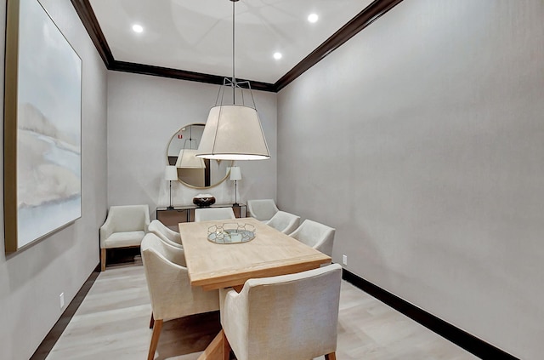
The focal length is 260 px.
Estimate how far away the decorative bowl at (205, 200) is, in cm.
441.4
